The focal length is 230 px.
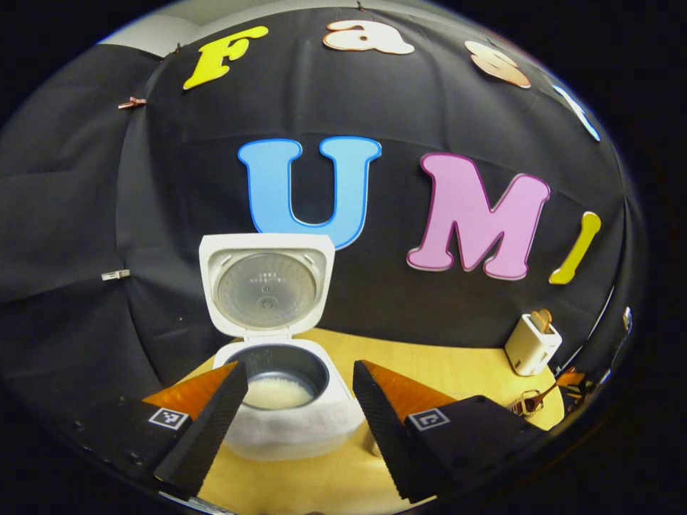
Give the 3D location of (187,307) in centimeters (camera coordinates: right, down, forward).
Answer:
(-55.8, 20.5, 67.2)

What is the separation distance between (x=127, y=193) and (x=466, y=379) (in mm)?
1250

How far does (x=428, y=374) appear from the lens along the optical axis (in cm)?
56.7

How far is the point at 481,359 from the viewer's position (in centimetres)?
62.1

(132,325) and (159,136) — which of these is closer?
(159,136)

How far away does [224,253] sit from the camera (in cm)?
34.3

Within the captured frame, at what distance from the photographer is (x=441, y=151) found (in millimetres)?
416

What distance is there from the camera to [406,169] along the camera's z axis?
17.71 inches

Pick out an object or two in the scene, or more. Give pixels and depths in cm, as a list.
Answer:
- white rice cooker (290, 422): 22.0 cm

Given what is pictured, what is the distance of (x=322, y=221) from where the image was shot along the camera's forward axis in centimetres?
53.1

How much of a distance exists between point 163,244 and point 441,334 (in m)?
0.967

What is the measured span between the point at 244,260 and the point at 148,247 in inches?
19.81

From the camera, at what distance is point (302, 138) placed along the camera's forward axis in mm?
446

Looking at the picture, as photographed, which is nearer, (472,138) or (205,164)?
(472,138)

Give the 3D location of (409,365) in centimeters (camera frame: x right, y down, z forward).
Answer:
(21.6, 36.3, 61.1)

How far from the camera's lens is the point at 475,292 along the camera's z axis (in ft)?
1.828

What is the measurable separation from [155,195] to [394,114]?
0.736 m

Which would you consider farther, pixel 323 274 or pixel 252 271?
pixel 323 274
